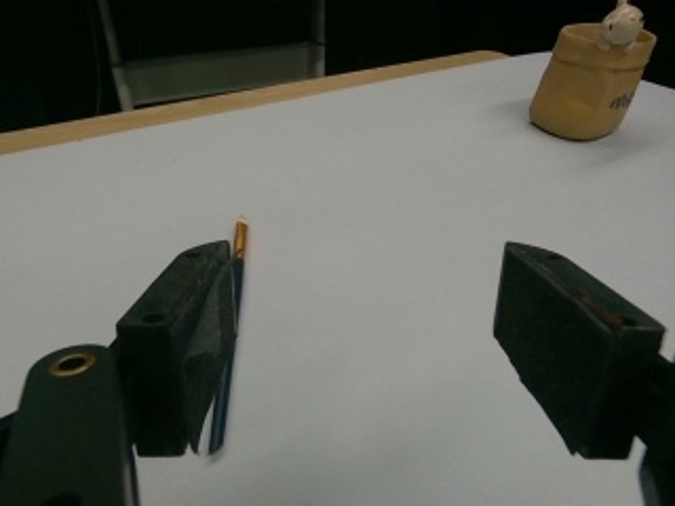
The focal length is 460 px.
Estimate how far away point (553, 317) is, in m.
0.082
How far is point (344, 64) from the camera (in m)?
1.876
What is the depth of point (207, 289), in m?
0.086
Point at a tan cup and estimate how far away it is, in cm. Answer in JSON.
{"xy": [591, 79], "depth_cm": 36.4}
